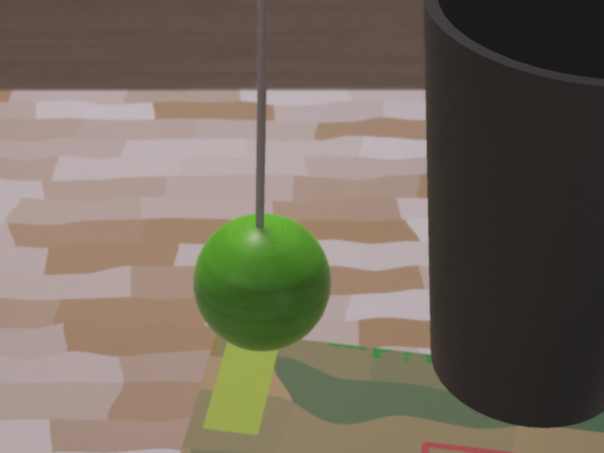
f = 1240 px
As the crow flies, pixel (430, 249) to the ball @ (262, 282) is 0.061 m.
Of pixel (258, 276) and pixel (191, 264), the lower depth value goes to pixel (258, 276).
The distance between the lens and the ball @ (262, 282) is 0.338 m.
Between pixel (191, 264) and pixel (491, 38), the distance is 0.284 m.
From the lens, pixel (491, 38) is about 0.294 m away.
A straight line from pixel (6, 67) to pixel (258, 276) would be 1.920 m long.
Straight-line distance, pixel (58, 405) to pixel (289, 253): 0.176 m.
